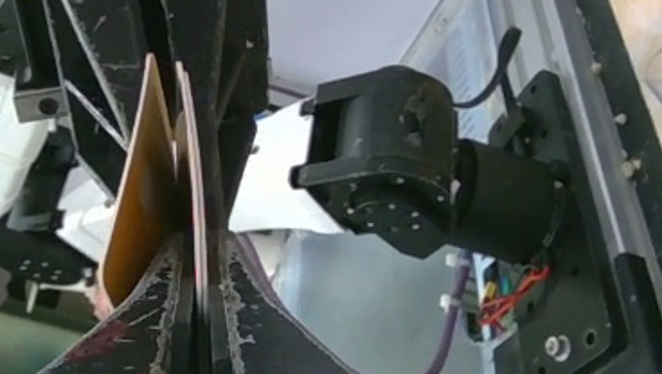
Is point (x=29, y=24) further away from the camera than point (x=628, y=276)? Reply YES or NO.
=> NO
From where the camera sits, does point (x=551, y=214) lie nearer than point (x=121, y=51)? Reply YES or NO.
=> NO
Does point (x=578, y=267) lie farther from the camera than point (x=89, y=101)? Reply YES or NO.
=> YES
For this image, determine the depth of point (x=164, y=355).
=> 3.4 inches
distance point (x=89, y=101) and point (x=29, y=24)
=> 1.3 inches
